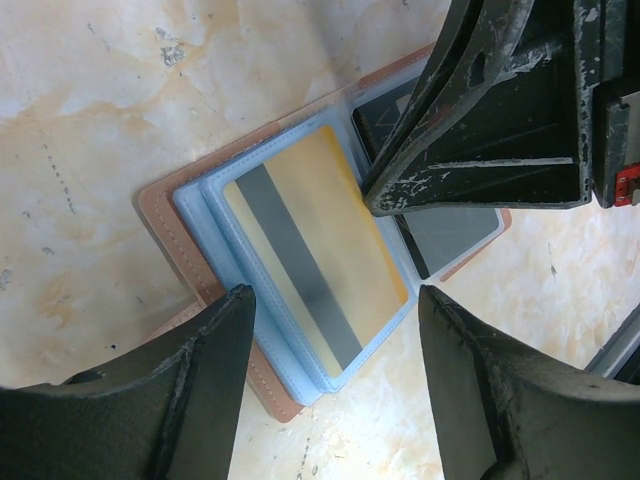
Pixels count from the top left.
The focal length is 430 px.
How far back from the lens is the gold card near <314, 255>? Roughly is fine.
It's 16cm away.
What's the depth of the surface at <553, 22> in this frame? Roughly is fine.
Roughly 10cm.
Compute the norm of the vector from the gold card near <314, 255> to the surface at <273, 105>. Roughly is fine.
Approximately 6cm.
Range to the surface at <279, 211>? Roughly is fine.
Roughly 15cm.
